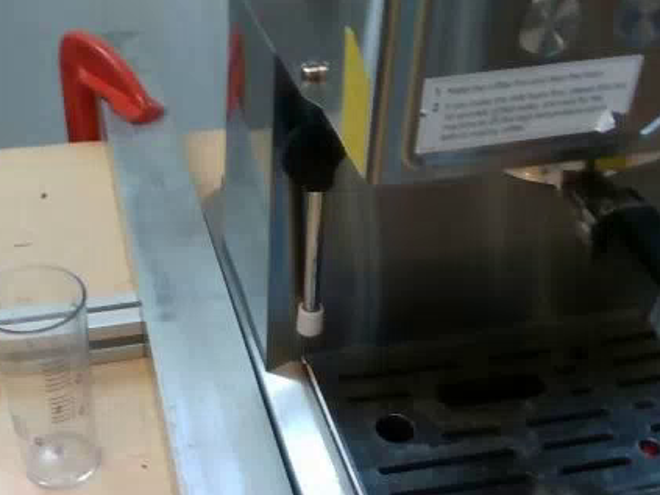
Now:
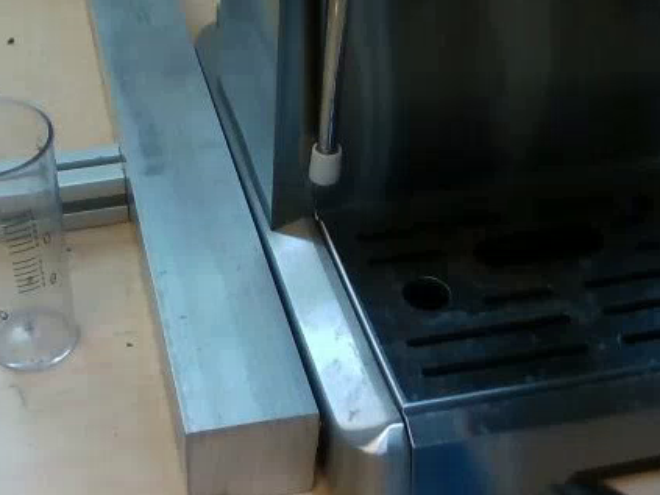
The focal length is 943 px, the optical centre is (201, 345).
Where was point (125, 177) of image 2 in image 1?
[142, 320]
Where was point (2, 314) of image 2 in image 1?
[37, 440]
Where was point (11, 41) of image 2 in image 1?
[44, 195]
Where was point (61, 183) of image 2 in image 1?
[89, 328]
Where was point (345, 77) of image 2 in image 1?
[325, 252]
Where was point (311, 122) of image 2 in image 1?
[297, 285]
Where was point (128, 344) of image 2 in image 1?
[143, 465]
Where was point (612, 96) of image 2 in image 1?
[548, 265]
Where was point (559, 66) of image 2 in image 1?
[501, 243]
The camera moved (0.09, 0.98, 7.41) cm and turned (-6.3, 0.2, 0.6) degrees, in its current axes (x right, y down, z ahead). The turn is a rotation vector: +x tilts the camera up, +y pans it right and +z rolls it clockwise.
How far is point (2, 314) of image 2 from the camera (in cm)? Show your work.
Match in image 1: (37, 440)
Lens distortion: small
With the camera's turn undone = (37, 440) rotated by (6.3, -0.2, -0.6) degrees = (35, 338)
Parallax in x = 35 - 2 = 33 px
Pixels from centre = 35 - 201 = -166 px
Depth = (focal length * move right - pixels from centre * move ahead) / parallax = (943 * 0.09 - (-166) * 7.41) / 33 = (84.87 - (-1230.06)) / 33 = 1314.93 / 33 = 39.8 cm
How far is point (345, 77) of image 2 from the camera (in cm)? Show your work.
Match in image 1: (325, 252)
Lens distortion: small
With the camera's turn undone = (325, 252) rotated by (6.3, -0.2, -0.6) degrees = (322, 144)
Parallax in y = 144 - 77 = 67 px
Pixels from centre = 144 - 345 = -201 px
Depth = (focal length * move down - pixels from centre * move ahead) / parallax = (943 * 0.98 - (-201) * 7.41) / 67 = (924.14 - (-1489.41)) / 67 = 2413.55 / 67 = 36.0 cm
